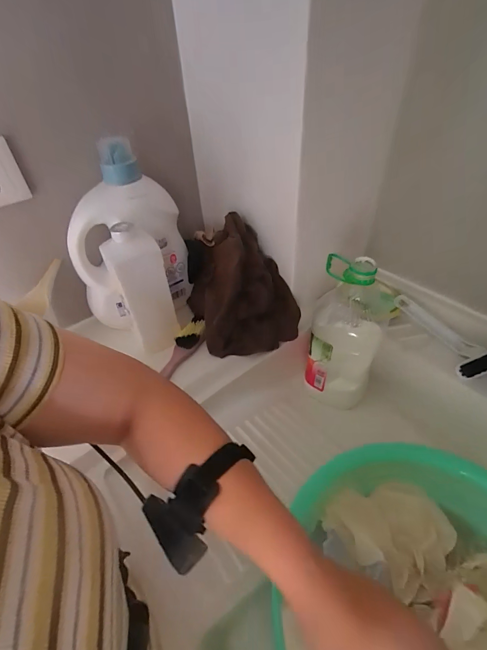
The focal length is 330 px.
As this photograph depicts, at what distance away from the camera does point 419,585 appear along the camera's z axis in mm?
404

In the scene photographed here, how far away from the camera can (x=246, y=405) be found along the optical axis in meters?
0.599

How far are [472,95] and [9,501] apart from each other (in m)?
0.749

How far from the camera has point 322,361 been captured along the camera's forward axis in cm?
58.2

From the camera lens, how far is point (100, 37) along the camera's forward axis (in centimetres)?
45.7

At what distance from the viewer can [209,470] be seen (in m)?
0.310

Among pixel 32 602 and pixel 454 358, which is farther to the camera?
pixel 454 358

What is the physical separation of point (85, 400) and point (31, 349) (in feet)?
0.196

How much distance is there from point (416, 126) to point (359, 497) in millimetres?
600

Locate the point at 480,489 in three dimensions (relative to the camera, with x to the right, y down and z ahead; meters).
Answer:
(0.307, 0.213, 0.430)

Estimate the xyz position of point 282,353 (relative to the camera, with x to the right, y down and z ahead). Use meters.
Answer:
(0.074, 0.054, 0.638)

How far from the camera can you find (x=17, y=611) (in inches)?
6.52

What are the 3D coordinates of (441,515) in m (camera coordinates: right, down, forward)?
(0.264, 0.253, 0.443)

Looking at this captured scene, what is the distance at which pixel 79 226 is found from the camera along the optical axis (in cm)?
55.6

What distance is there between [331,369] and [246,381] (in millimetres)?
153

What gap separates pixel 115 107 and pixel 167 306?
0.356 metres

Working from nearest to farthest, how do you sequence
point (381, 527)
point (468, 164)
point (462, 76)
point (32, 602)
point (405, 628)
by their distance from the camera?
point (32, 602) → point (405, 628) → point (381, 527) → point (462, 76) → point (468, 164)

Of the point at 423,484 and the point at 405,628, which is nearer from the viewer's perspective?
the point at 405,628

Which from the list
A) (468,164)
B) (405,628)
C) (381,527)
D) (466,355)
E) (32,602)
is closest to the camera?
(32,602)

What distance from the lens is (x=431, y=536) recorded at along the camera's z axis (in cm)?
42.8

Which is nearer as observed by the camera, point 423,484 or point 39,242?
point 423,484

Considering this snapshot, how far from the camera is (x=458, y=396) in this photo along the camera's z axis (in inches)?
21.45

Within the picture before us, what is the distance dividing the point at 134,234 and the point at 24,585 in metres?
0.415
